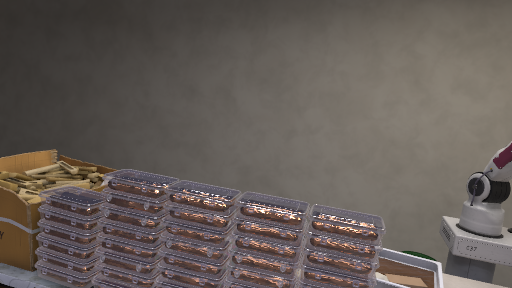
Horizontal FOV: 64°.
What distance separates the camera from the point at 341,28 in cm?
317.6

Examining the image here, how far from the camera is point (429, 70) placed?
3.04m

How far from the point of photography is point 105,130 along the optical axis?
149.06 inches

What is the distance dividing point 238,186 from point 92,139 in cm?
147.3

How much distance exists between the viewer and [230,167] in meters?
3.51

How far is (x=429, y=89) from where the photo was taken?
120.25 inches

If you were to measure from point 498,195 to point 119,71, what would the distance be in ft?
10.36

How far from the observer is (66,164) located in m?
1.52

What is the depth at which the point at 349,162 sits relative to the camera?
10.662 ft

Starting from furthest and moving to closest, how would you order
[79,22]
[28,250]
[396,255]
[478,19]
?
[79,22] > [478,19] > [396,255] > [28,250]

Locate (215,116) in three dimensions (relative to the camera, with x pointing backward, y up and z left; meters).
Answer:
(-3.501, 0.235, 0.346)

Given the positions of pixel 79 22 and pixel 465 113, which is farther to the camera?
pixel 79 22

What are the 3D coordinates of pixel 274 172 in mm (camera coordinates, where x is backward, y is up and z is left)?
(-3413, -237, -154)

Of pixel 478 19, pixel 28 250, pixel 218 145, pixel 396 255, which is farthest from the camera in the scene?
pixel 218 145

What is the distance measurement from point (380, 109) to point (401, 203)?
746 millimetres

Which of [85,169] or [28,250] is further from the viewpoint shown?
[85,169]

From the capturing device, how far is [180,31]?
11.529ft

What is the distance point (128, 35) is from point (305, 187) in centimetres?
204.7

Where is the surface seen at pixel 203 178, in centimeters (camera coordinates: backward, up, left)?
(-358.0, -30.1, 45.8)

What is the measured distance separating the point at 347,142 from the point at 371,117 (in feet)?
0.87

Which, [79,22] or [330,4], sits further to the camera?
[79,22]

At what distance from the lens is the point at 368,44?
10.288 ft

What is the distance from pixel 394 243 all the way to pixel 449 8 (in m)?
1.81
